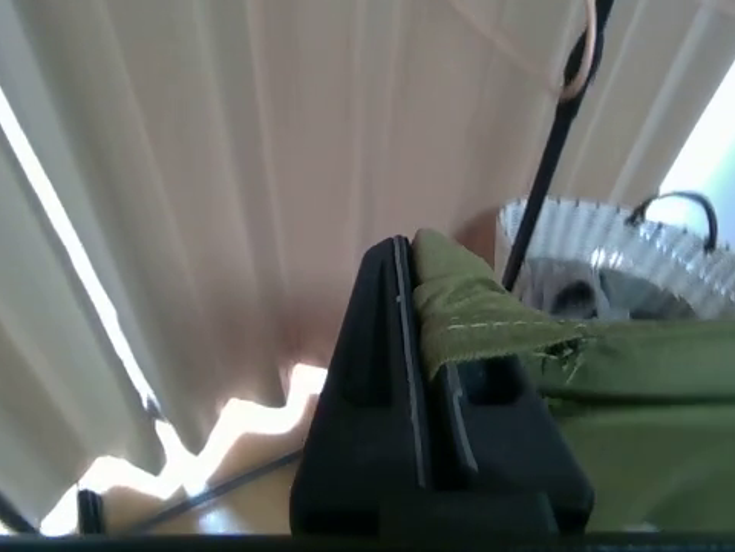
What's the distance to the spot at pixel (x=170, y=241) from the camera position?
Around 638 millimetres.
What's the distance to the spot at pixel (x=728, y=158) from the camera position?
Around 1165 millimetres.
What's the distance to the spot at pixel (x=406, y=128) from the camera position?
Around 700 millimetres.
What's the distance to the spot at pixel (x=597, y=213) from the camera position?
Around 954 millimetres.
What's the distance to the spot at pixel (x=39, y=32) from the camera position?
Around 404 millimetres.
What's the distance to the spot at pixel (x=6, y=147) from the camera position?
Around 452 millimetres.
